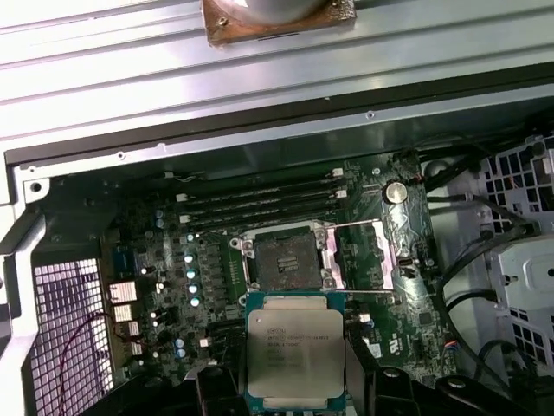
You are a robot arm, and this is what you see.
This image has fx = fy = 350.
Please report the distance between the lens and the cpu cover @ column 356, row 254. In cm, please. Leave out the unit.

33.0

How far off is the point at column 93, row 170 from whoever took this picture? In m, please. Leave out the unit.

0.189

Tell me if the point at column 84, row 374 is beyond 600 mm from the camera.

nope

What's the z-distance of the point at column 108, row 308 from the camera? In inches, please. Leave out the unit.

11.9

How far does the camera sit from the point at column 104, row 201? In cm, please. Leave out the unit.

27.1

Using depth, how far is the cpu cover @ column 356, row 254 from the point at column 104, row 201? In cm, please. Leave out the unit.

22.6

